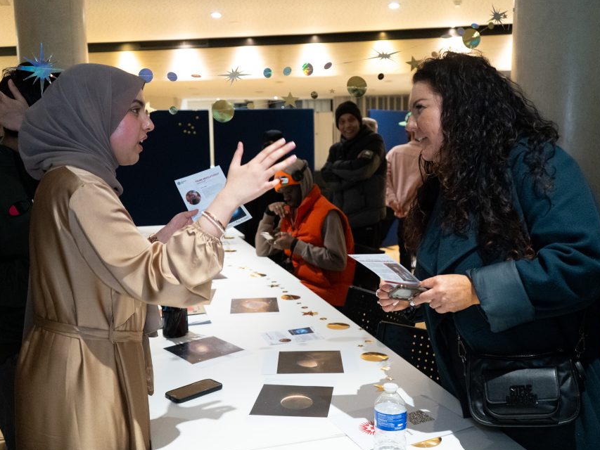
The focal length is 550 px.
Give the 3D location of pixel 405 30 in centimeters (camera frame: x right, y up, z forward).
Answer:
(183, 338, 957)

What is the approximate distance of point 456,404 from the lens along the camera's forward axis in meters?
1.61

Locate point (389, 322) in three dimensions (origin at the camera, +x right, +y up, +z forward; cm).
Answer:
(37, -40, 228)

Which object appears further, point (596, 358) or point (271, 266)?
point (271, 266)

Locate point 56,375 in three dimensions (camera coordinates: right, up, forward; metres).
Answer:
(-0.59, -0.37, 1.34)

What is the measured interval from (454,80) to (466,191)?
0.31 m

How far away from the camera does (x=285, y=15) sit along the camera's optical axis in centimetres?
830

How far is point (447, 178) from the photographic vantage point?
1.52 meters

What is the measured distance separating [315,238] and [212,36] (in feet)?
24.4

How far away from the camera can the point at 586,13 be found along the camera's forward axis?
2.65 metres

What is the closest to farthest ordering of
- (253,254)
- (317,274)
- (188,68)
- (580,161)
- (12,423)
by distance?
1. (12,423)
2. (580,161)
3. (317,274)
4. (253,254)
5. (188,68)

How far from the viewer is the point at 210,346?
214 centimetres

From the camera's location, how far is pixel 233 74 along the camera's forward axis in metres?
3.42

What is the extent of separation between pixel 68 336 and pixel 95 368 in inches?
4.0

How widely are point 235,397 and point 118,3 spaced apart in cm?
700

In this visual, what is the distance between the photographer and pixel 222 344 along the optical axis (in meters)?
2.17

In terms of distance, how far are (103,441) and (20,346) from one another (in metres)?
0.89

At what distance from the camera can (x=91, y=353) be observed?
134 cm

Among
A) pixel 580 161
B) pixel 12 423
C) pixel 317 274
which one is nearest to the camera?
pixel 12 423

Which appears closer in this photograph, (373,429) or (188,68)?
(373,429)

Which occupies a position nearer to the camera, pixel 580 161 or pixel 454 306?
pixel 454 306

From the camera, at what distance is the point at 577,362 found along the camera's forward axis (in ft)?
4.53

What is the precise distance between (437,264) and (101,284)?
88 cm
